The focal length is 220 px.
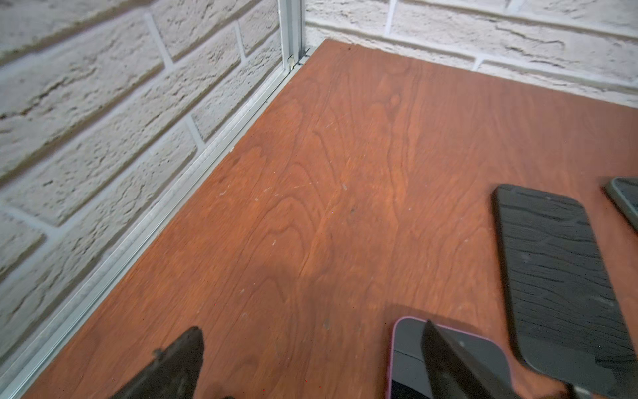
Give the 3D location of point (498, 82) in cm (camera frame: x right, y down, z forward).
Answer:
(28.2, -17.6, 34.1)

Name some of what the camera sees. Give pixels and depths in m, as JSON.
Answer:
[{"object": "dark textured phone", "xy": [552, 276], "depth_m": 0.172}, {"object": "pink-edged phone", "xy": [407, 349], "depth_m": 0.145}]

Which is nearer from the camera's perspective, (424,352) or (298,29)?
(424,352)

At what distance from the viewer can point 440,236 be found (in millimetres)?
195

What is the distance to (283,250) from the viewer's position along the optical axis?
0.621 ft

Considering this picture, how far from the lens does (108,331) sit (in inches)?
6.27

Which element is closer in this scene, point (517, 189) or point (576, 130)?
point (517, 189)

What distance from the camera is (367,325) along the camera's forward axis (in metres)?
0.157

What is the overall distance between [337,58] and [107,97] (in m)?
0.312

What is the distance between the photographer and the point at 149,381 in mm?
65

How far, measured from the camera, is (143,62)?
0.633 ft

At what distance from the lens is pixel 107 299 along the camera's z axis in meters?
0.170

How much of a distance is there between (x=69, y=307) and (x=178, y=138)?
0.174m

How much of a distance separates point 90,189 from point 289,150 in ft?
0.583

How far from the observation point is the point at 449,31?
0.331m

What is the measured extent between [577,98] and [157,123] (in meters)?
0.548

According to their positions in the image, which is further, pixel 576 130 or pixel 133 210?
pixel 576 130

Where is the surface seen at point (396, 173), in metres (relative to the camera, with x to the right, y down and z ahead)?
(0.086, -0.031, 0.234)
